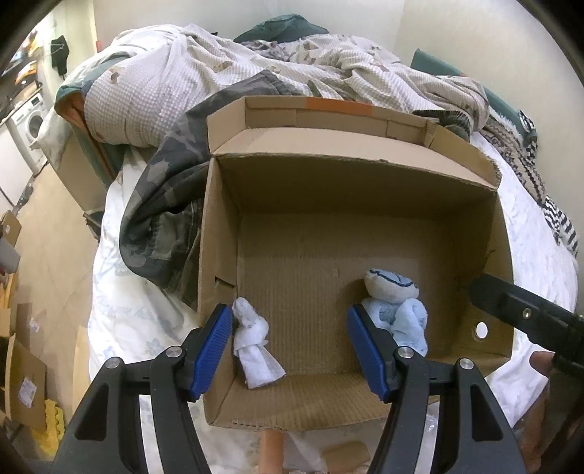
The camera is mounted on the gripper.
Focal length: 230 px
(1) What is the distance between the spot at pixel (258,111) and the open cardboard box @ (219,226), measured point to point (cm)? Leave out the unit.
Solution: 20.5
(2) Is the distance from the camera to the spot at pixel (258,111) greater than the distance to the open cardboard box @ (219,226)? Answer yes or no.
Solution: yes
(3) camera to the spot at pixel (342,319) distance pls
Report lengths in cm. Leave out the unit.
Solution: 21.8
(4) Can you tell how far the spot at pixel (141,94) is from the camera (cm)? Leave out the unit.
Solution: 24.0
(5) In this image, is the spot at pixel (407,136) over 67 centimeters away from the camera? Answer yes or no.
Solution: no
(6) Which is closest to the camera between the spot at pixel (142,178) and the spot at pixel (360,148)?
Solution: spot at pixel (360,148)
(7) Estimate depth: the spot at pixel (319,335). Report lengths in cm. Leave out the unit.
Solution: 21.2
